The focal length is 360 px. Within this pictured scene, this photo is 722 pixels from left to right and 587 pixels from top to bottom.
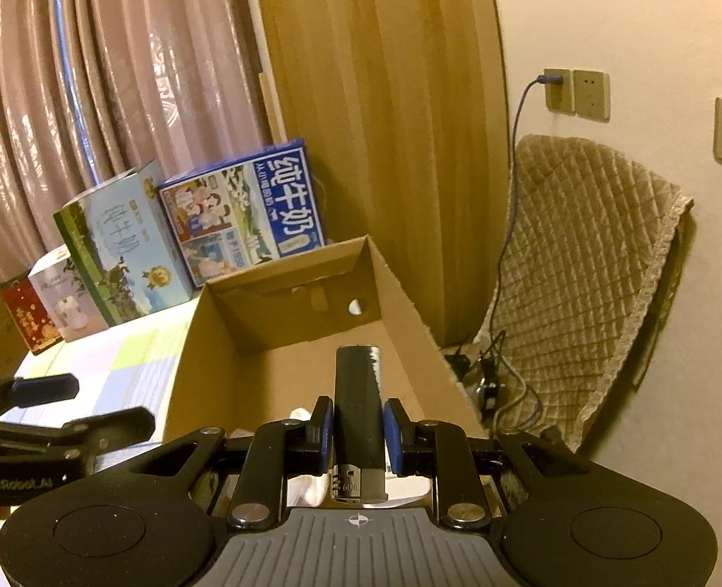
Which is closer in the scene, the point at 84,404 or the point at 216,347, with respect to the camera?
the point at 216,347

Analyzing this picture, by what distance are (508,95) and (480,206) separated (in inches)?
11.36

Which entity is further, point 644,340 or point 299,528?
point 644,340

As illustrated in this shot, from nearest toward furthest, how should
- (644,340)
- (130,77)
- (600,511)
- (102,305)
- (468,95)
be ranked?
(600,511) < (644,340) < (102,305) < (468,95) < (130,77)

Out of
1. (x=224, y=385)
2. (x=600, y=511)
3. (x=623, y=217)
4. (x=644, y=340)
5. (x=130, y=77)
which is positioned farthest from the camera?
(x=130, y=77)

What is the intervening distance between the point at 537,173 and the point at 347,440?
689mm

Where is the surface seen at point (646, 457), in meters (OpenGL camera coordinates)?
(0.587, -0.321, -0.525)

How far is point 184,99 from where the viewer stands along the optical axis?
1.215 metres

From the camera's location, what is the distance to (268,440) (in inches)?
3.27

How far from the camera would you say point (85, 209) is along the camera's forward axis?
51.2cm

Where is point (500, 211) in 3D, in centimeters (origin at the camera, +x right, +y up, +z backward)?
(35.4, 21.3, -87.5)

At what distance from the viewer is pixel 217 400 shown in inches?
14.07

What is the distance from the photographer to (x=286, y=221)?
65.7 centimetres

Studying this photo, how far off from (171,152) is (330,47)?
1025mm

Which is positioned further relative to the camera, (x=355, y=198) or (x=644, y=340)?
(x=355, y=198)

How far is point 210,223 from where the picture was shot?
636 millimetres

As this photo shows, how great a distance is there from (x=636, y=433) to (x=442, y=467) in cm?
76.7

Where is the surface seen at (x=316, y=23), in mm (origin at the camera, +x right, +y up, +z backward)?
(-82, 522, -566)

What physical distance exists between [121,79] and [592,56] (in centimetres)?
159.5

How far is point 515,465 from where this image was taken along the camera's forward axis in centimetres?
7.0

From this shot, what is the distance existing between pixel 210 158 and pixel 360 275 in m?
1.245

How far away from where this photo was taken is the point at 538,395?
728 mm

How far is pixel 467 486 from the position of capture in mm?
63
